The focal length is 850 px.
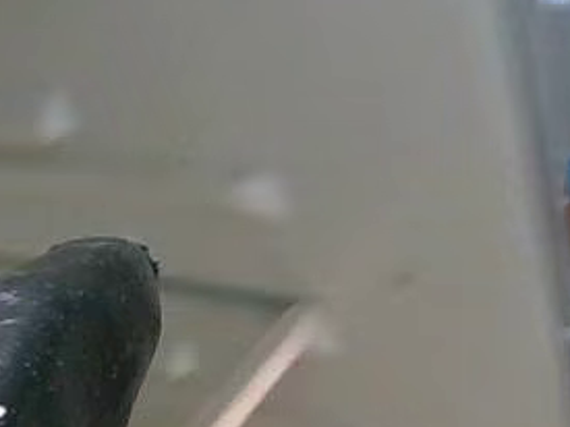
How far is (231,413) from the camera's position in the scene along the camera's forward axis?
28.9cm

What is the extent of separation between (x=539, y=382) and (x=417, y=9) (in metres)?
0.130

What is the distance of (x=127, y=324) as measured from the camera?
0.301ft

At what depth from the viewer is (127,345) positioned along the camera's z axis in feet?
0.301

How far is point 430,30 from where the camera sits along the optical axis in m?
0.202

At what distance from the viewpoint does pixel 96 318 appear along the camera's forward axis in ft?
0.269

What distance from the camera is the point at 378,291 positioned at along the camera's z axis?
10.81 inches

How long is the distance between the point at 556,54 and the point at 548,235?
2.17 inches

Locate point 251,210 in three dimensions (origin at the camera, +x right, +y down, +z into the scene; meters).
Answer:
(-0.011, -0.001, 0.284)

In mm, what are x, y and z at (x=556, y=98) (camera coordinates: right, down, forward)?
(64, -27, 197)

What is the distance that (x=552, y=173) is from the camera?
0.210 m

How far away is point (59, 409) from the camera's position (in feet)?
0.238

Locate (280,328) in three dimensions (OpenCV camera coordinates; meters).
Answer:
(-0.001, 0.041, 0.302)

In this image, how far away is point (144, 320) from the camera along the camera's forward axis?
0.322 feet
